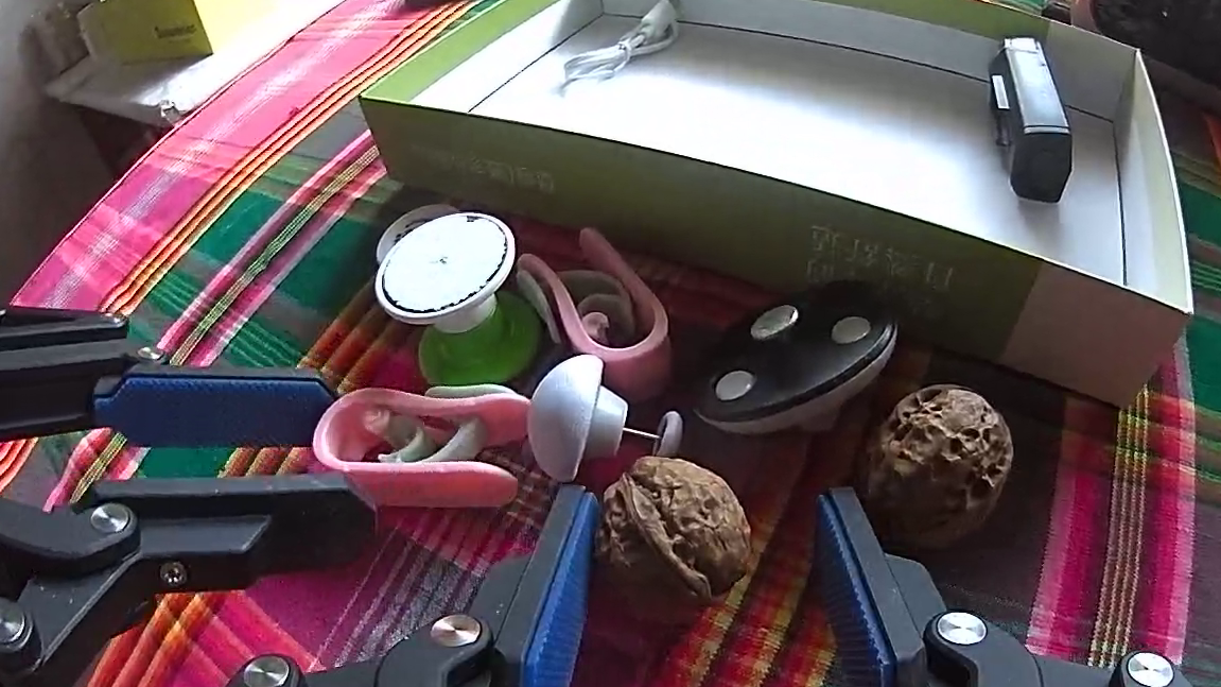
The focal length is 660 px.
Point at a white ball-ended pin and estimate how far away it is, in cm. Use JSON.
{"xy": [581, 414], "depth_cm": 12.1}
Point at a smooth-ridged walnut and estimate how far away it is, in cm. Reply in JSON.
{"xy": [674, 525], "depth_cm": 10.5}
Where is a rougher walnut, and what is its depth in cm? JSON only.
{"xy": [938, 461], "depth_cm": 10.6}
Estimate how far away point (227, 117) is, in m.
0.280
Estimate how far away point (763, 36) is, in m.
0.257
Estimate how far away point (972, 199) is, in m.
0.185
